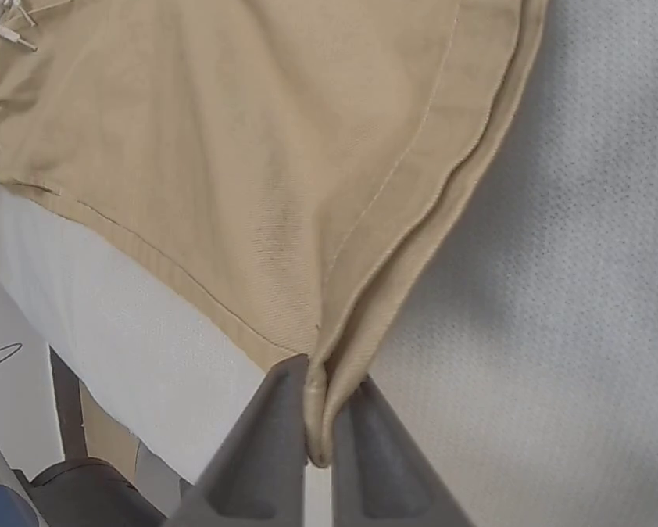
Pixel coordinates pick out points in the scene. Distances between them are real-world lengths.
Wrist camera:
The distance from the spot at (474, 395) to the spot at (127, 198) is 17.6 cm.
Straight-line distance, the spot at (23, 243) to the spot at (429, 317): 37.1 cm.
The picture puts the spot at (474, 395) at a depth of 12.4 cm.
